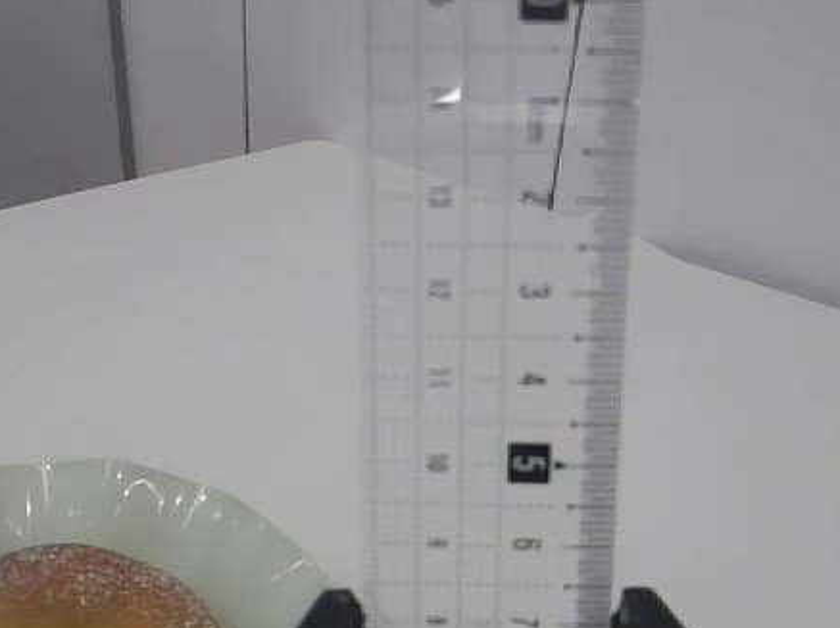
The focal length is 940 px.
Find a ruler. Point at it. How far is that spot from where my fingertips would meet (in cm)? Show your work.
Where the fingertips would meet: at (480, 616), depth: about 12.1 cm
Ruler: at (506, 381), depth: about 10.5 cm
Forward = object depth - fingertip depth = 10.5 - 12.1 = -1.6 cm
Right of the fingertips: about 0.3 cm
Down from the fingertips: about -3.0 cm
Straight-line distance = sqrt(forward^2 + right^2 + down^2) = sqrt((-1.6)^2 + 0.3^2 + (-3.0)^2) = 3.4 cm
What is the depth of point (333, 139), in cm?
106.9
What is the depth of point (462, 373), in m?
0.105
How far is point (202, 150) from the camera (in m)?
1.193
